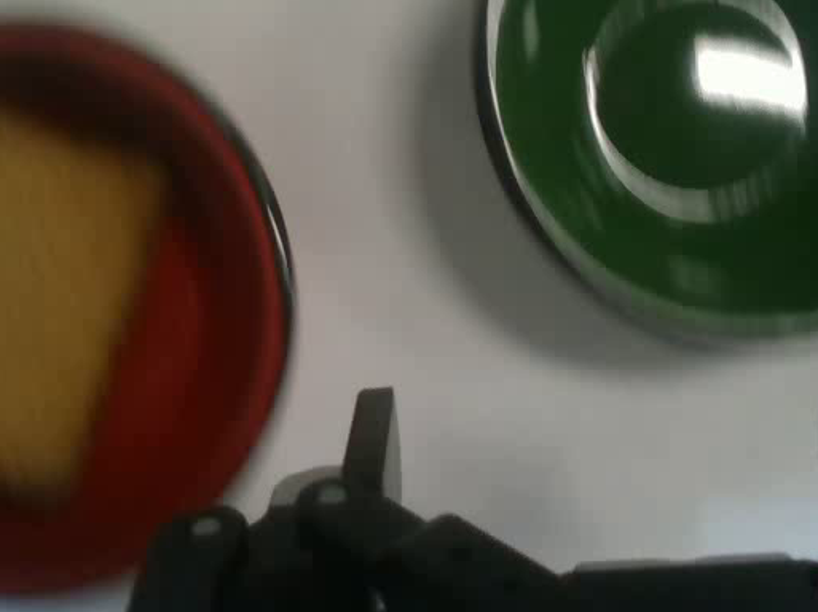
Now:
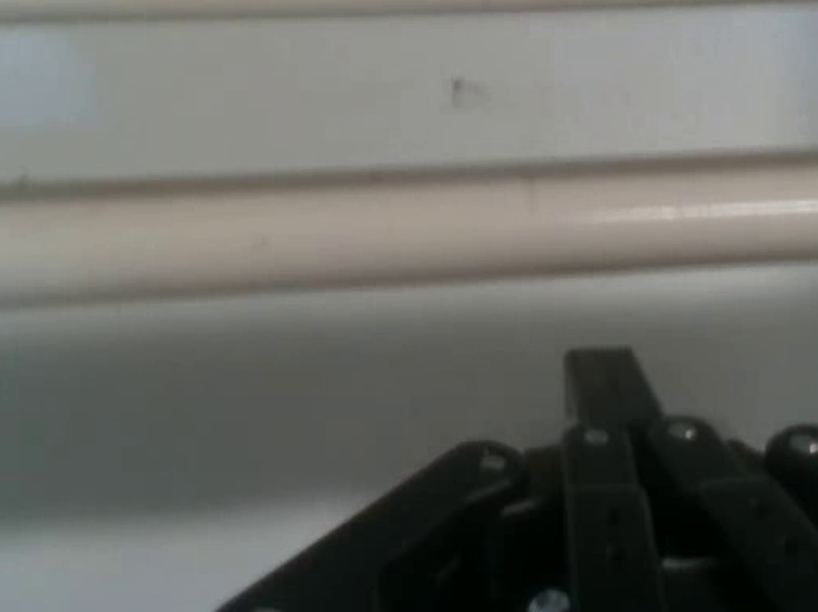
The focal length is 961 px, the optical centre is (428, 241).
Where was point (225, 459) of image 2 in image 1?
out of view
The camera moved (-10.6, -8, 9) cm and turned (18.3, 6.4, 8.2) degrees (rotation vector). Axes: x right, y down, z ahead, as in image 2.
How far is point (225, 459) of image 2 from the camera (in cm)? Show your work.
Same point in image 1: out of view, so can't triangulate
Depth by eye ≈ 28.5 cm
